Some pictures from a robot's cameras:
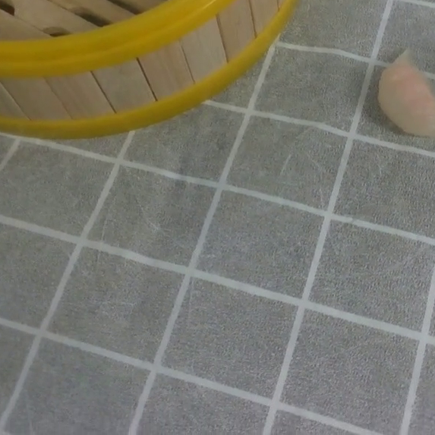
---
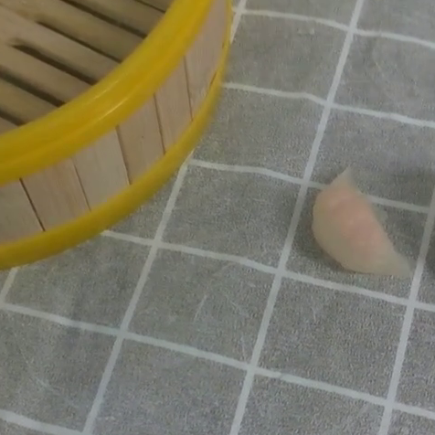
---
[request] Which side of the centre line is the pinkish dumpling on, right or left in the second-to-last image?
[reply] right
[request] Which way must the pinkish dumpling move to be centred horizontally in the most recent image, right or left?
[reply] left
